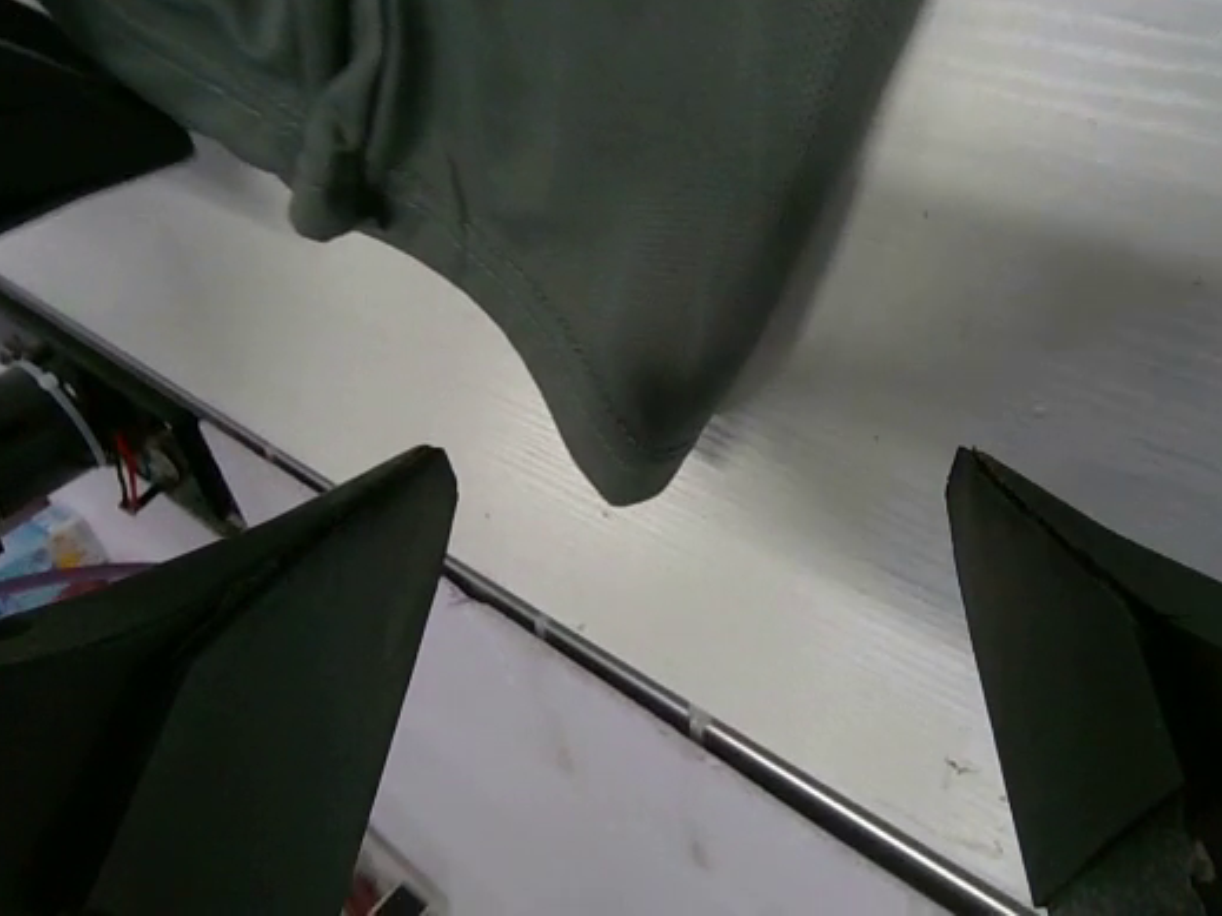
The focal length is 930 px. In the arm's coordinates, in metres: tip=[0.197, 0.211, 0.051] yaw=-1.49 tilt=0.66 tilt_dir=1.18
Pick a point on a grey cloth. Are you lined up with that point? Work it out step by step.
Grey cloth: at (563, 43)
Going straight down, the gripper lands at: (820, 360)
Error right in the picture ≈ -0.054 m
Error up in the picture ≈ 0.051 m
Picture right, in the arm's axes = (cos(yaw), sin(yaw)) = (cos(-1.49), sin(-1.49)) = (0.081, -0.997)
Picture up, in the arm's axes = (-sin(yaw), cos(yaw)) = (0.997, 0.081)
Move = error right × picture right + error up × picture up = -0.054 × (0.081, -0.997) + 0.051 × (0.997, 0.081) = (0.046, 0.058) m
Goal = tip + move = (0.197, 0.211) + (0.046, 0.058) = (0.243, 0.269) m
Distance to move = √(0.046² + 0.058²) = 0.074 m
Lined up (within 0.02 m)? 0.074 ≥ 0.02, so no
